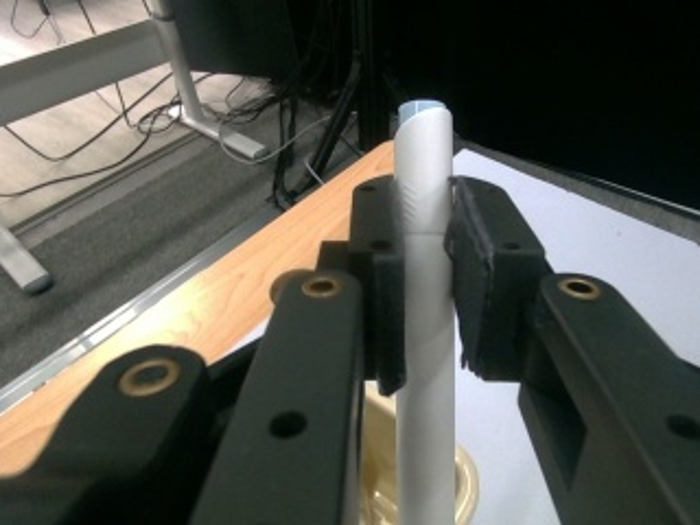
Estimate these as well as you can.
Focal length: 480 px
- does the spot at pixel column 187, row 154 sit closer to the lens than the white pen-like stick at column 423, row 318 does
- No.
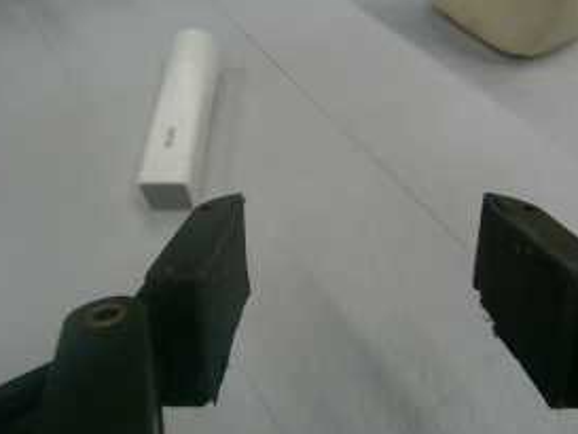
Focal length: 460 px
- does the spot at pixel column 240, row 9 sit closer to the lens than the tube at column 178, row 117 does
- No.
